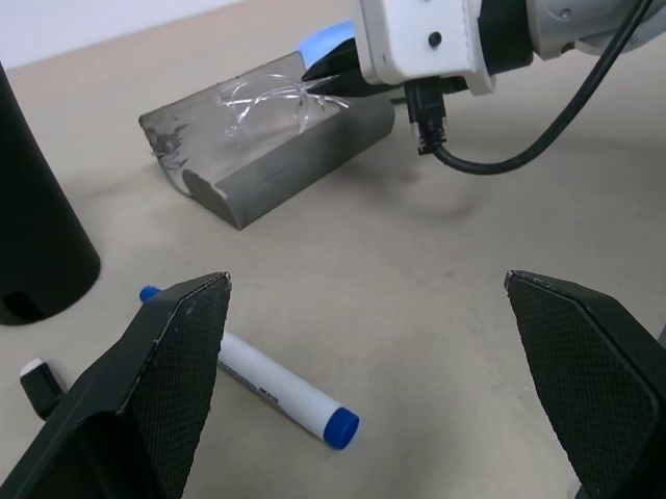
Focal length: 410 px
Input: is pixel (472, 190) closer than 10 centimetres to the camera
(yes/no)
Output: No
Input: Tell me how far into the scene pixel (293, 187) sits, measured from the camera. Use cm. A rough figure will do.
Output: About 27 centimetres
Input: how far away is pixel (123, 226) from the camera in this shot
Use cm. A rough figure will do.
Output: About 27 centimetres
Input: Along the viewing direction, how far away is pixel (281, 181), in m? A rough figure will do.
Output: About 0.27 metres
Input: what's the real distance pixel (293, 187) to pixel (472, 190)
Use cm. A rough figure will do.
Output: About 11 centimetres
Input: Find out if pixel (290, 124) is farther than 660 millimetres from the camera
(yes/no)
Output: No
